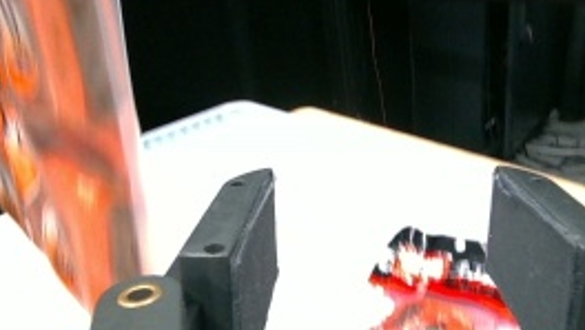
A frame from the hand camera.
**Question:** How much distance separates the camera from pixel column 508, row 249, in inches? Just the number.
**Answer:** 3.5

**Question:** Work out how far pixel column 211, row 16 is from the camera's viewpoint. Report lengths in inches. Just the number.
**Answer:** 57.9

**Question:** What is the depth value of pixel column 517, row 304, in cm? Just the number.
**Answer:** 8.7

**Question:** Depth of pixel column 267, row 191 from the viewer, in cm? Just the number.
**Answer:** 9.5

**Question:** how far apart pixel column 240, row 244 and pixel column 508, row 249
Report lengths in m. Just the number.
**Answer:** 0.052

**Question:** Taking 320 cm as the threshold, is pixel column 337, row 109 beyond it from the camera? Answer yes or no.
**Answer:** No

